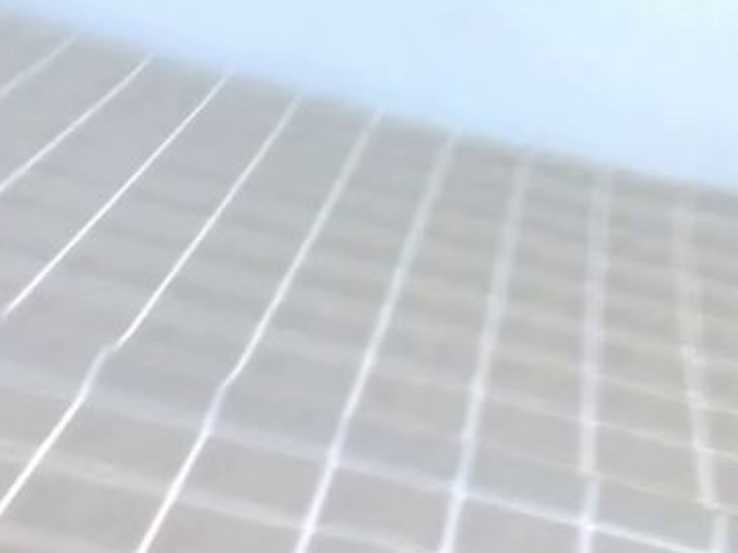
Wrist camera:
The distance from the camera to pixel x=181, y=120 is 0.712 meters.
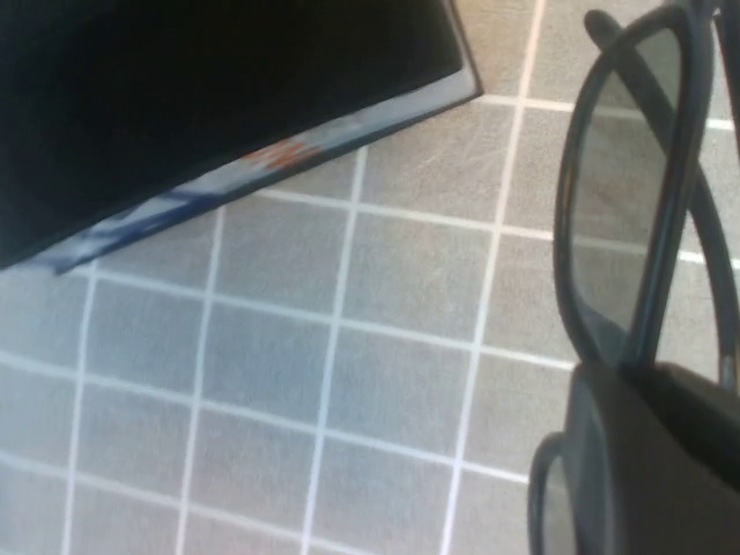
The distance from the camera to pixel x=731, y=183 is 0.208 meters.
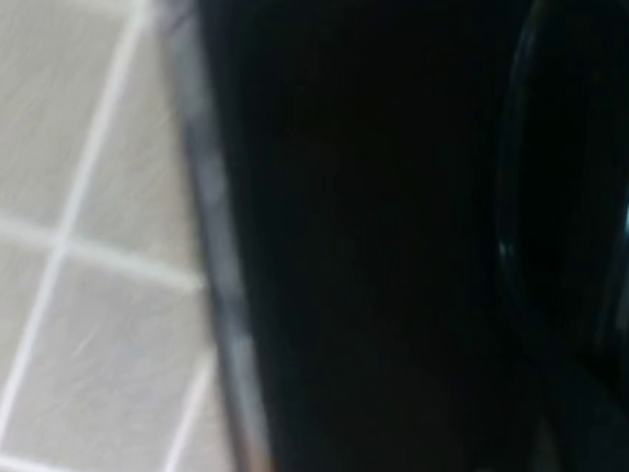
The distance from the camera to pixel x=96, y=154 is 0.190 meters.
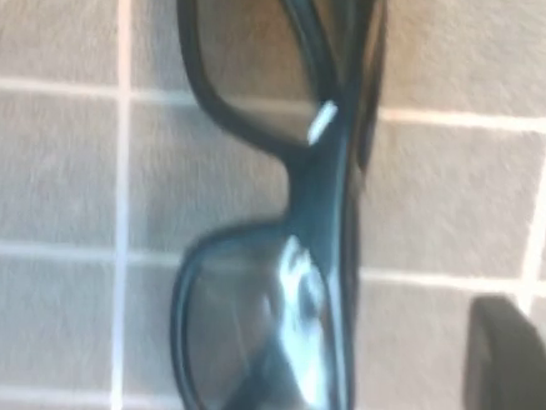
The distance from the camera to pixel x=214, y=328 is 0.189 meters.
